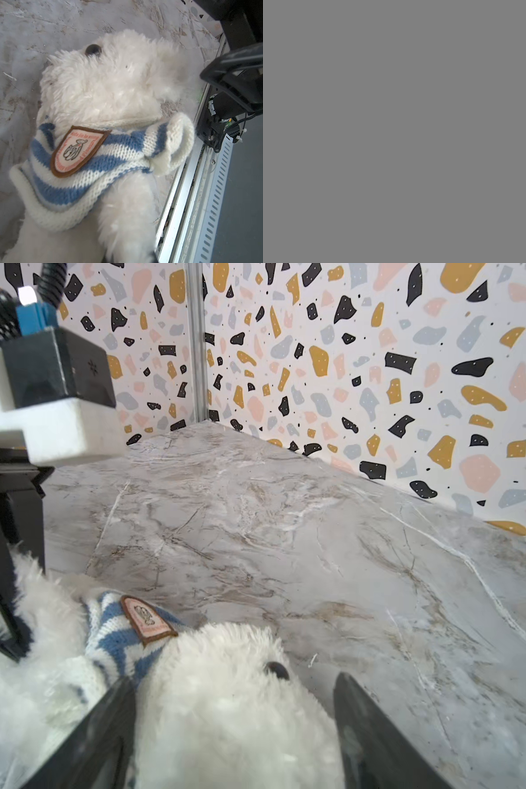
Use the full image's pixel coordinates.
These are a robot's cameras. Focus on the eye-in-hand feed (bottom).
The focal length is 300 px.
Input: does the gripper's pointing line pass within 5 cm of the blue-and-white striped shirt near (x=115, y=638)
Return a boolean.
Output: False
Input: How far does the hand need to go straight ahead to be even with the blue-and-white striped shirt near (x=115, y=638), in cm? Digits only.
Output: 4.6
